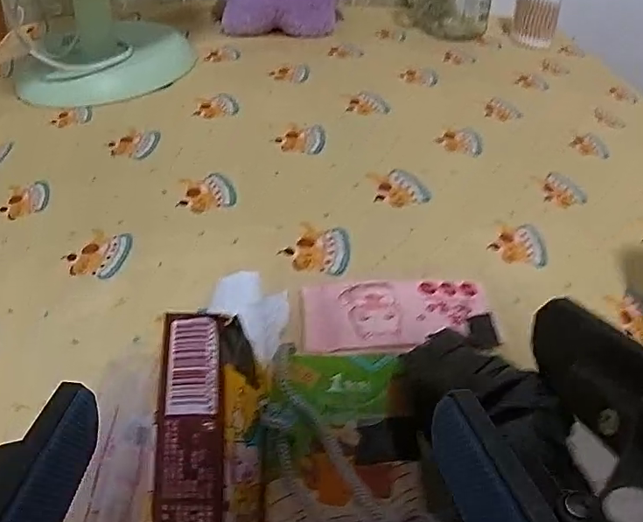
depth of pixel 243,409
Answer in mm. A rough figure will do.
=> ~159 millimetres
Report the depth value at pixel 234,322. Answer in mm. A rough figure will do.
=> ~166 millimetres
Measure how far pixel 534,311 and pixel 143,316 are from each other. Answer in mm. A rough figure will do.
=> ~192 millimetres
